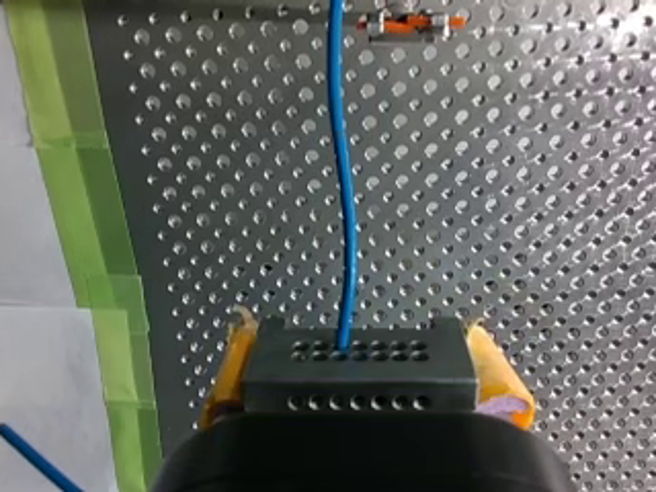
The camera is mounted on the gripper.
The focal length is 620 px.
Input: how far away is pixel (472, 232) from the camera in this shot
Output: Approx. 42.5 centimetres.
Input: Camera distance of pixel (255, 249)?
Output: Approx. 43.9 centimetres.
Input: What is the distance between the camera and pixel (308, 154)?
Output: Approx. 41.4 centimetres.
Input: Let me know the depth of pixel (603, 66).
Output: Approx. 38.3 centimetres.
